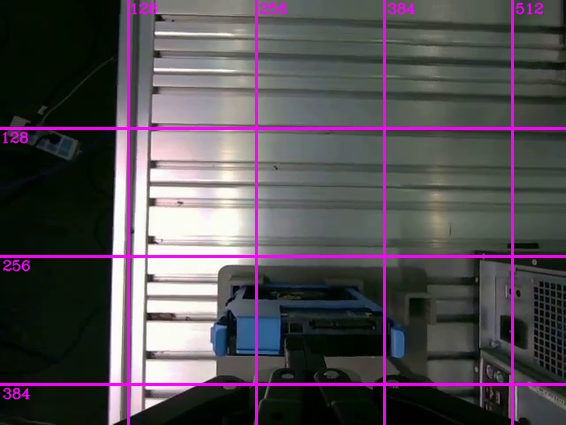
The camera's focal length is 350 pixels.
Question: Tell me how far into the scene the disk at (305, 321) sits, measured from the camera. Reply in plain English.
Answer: As far as I can tell, the disk at (305, 321) is 216 mm from the camera.

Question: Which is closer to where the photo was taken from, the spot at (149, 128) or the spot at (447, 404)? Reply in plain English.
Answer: Depth-wise, of the spot at (149, 128) and the spot at (447, 404), the nearer is the spot at (447, 404).

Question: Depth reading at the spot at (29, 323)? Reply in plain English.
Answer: The distance from the camera to the spot at (29, 323) is 1152 mm.

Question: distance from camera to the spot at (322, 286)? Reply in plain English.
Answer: The spot at (322, 286) has a depth from the camera of 340 mm.

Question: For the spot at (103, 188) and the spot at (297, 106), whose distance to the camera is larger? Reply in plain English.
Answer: Between the spot at (103, 188) and the spot at (297, 106), the greater distance from the camera belongs to the spot at (103, 188).

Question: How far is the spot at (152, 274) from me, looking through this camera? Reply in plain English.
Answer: From the viewpoint of this photo, the spot at (152, 274) is 366 mm away.

